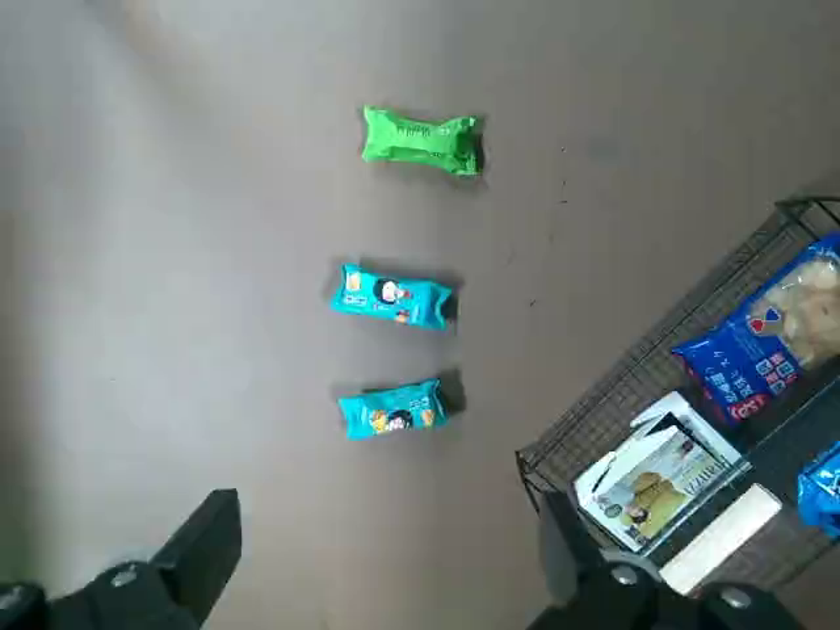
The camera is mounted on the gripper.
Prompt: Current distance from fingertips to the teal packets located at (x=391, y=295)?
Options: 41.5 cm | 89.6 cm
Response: 41.5 cm

